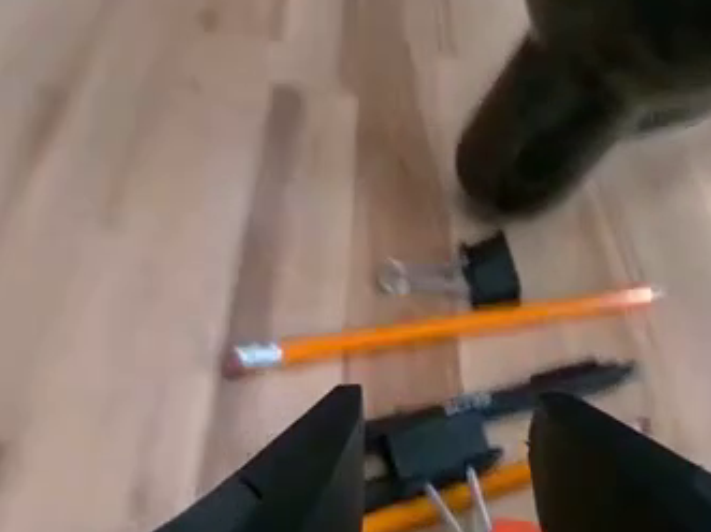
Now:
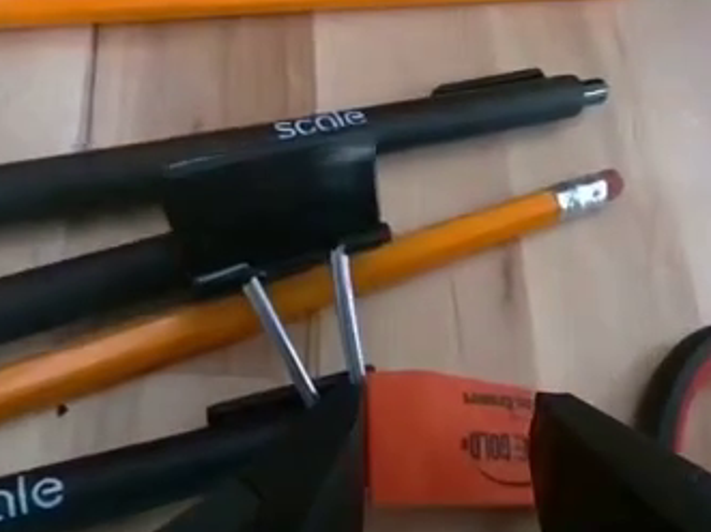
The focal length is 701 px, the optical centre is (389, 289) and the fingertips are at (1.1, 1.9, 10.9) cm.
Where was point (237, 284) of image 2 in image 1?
[422, 489]
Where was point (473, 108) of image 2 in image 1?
[552, 385]
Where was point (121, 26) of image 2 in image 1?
[357, 353]
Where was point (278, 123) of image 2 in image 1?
[444, 403]
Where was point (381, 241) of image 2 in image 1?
[491, 464]
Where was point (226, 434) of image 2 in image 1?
out of view
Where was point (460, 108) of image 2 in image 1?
[544, 386]
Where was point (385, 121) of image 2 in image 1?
[502, 398]
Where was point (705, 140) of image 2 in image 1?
out of view
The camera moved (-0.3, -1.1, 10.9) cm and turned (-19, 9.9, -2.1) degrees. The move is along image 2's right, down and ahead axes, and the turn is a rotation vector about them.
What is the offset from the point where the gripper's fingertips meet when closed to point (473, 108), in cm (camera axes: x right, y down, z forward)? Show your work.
Match in image 1: (552, 385)
Lens distortion: small
Without the rotation = (552, 385) rotated by (19, -9.9, 2.1) degrees = (429, 154)
Disparity in y = 154 − 108 = 46 px
Pixels from centre = 154 − 289 = -135 px
Depth = (focal length × move down − pixels from centre × move ahead) ÷ disparity = (701 × (-1.1) − (-135) × 10.9) ÷ 46 = (-771.1 − (-1471.5)) ÷ 46 = 700.4 ÷ 46 = 15.2 cm
Right of the camera = (x − centre x) × depth ÷ focal length = (473 − 389) × 15.2 ÷ 701 = 1.8 cm
Down from the camera = (y − centre y) × depth ÷ focal length = (108 − 289) × 15.2 ÷ 701 = -3.9 cm
Offset = (right, down, depth) − fingertips = (1.8, -3.9, 15.2) − (1.1, 1.9, 10.9) = (0.7, -5.8, 4.3) cm
Would closing now pinch that exact spot? no
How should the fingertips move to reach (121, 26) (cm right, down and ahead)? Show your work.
Match in image 1: (357, 353)
Lens distortion: small
Without the rotation = (357, 353) rotated by (19, -9.9, 2.1) degrees = (232, 112)
Disparity in x = 232 − 121 = 111 px
Pixels from centre = 232 − 389 = -157 px
Depth = (focal length × move right − pixels from centre × move ahead) ÷ disparity = (701 × (-0.3) − (-157) × 10.9) ÷ 111 = (-210.3 − (-1711.3)) ÷ 111 = 1501 ÷ 111 = 13.5 cm
Right of the camera = (x − centre x) × depth ÷ focal length = (121 − 389) × 13.5 ÷ 701 = -5.2 cm
Down from the camera = (y − centre y) × depth ÷ focal length = (26 − 289) × 13.5 ÷ 701 = -5.1 cm
Offset = (right, down, depth) − fingertips = (-5.2, -5.1, 13.5) − (1.1, 1.9, 10.9) = (-6.3, -7.0, 2.6) cm
Would closing now pinch that exact spot? no
